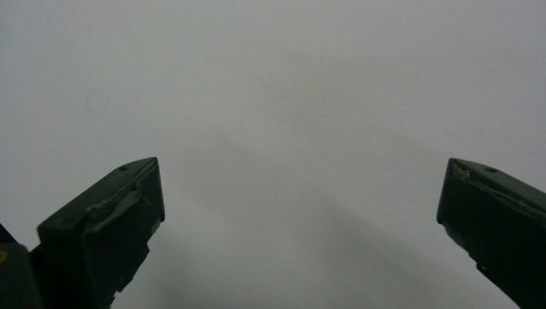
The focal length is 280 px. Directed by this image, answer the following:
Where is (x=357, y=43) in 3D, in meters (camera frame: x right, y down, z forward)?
(0.056, -0.074, 0.185)

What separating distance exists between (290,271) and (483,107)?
0.14 meters

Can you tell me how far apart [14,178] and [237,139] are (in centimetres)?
14.3

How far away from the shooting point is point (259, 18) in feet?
0.67

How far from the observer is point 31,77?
20.6cm

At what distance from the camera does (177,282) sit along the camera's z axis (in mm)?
140

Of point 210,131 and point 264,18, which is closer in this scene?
point 210,131

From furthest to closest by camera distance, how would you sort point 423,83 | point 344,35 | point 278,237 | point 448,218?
1. point 344,35
2. point 423,83
3. point 278,237
4. point 448,218

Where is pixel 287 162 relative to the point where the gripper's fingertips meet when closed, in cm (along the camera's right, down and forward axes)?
(0.0, -0.2, 4.6)

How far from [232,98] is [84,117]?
0.10 metres

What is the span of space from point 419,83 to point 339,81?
0.05 metres

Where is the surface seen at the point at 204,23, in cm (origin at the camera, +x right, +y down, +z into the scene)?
(-5.1, -9.7, 20.8)

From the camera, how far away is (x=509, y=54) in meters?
0.17

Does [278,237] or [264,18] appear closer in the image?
[278,237]

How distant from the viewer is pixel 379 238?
138 millimetres

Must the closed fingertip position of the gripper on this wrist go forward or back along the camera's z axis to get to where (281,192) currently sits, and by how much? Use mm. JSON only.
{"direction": "forward", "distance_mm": 40}

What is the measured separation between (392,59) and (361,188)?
0.09 meters

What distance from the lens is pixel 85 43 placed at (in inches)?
8.44

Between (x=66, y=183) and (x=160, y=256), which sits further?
(x=66, y=183)

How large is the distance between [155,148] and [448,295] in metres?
0.17

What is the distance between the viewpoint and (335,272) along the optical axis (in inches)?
5.29

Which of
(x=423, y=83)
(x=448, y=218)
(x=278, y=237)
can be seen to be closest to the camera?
(x=448, y=218)

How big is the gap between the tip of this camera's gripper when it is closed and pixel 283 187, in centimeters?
4.2

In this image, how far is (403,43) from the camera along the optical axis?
0.18 m

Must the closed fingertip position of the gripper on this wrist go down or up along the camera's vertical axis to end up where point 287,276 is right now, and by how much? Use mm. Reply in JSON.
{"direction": "down", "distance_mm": 53}

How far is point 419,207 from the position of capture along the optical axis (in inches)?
5.56

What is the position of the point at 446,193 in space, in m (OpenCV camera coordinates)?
(0.052, 0.012, 0.083)
